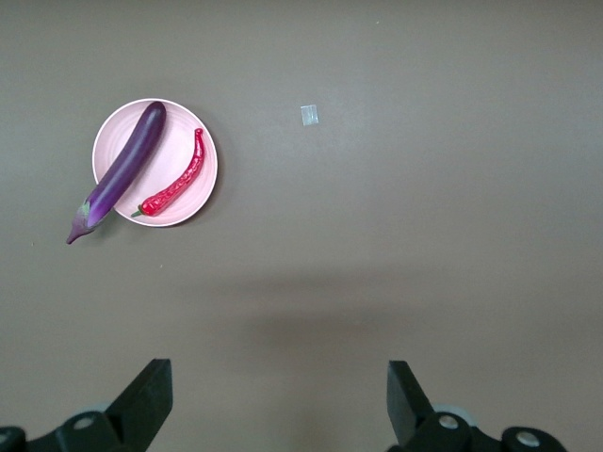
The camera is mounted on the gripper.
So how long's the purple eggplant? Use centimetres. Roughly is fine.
24

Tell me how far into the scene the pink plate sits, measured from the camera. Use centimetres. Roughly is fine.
59

